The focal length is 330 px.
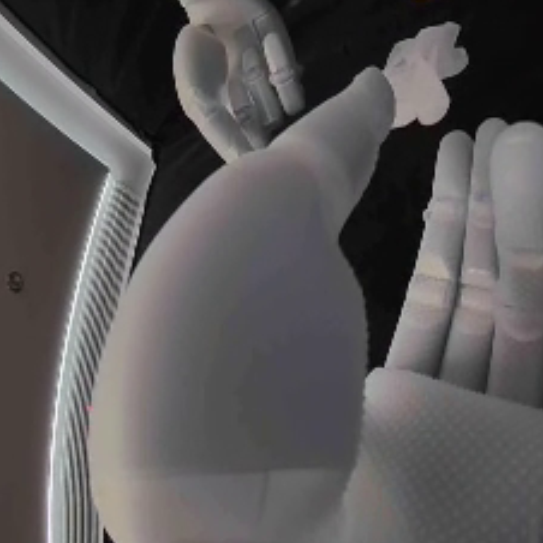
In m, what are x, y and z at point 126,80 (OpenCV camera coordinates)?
(-0.628, -0.591, 1.215)

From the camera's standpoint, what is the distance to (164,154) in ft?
4.548

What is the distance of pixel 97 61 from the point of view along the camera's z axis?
1.155 meters

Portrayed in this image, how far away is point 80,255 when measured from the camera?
1.186m

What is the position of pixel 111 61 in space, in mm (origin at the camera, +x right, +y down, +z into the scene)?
(-677, -630, 1152)

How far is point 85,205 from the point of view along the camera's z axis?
1.220 metres

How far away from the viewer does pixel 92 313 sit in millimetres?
1191

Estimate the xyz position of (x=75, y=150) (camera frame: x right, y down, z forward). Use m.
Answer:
(-0.813, -0.355, 1.203)

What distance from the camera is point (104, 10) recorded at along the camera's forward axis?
988mm

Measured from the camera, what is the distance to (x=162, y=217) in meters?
1.230

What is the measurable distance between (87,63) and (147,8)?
14.97 inches

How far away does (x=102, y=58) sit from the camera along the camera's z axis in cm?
114.4

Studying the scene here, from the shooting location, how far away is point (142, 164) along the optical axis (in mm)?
1412
